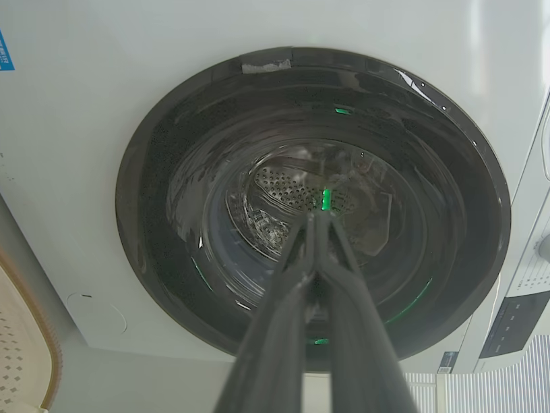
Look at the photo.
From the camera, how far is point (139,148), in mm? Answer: 391 millimetres.
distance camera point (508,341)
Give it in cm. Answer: 53.2 centimetres.
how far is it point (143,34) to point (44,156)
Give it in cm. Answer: 22.6 centimetres.
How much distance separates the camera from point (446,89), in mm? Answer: 319 millimetres.
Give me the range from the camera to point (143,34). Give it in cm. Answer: 35.9 centimetres.
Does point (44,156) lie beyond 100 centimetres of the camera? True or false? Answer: False.
